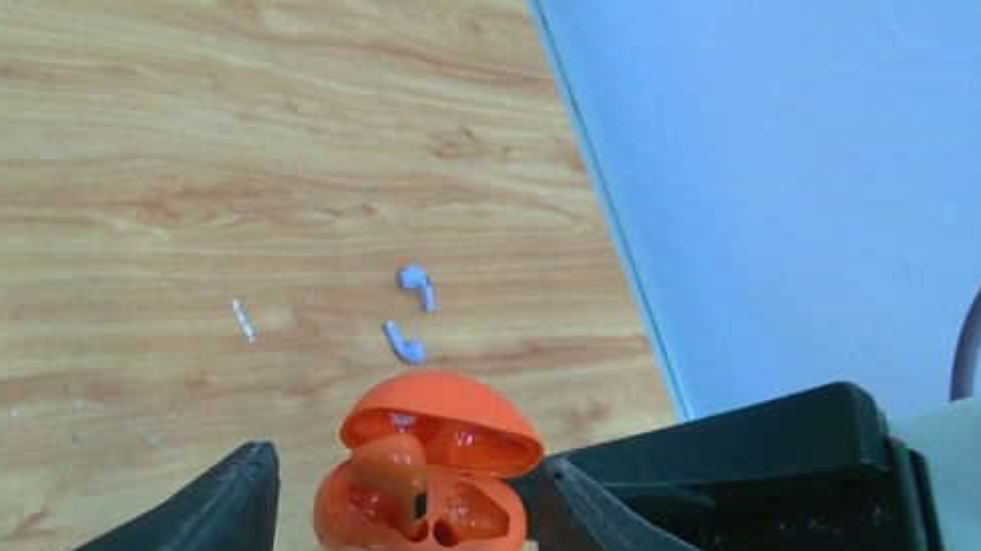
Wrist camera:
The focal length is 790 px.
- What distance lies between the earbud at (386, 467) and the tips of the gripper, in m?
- 0.016 meters.
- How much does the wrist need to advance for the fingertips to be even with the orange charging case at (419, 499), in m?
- 0.006 meters.
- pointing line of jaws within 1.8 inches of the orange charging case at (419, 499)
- Yep.
